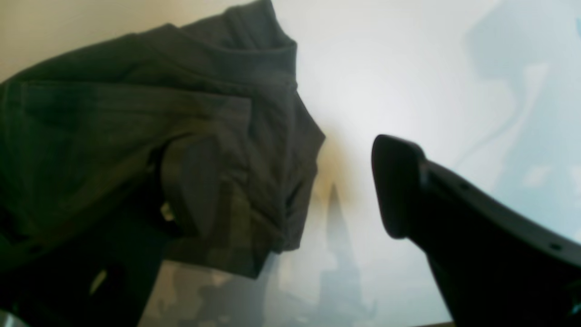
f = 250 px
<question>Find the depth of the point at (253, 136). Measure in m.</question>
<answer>About 0.17 meters.</answer>
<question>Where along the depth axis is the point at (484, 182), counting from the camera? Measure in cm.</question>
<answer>About 18 centimeters.</answer>
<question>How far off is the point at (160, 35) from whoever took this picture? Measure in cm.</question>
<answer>About 15 centimeters.</answer>
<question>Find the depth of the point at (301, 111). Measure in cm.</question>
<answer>About 17 centimeters.</answer>
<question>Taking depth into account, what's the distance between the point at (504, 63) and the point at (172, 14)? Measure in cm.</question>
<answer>About 22 centimeters.</answer>
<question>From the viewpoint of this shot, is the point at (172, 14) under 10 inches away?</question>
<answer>Yes.</answer>
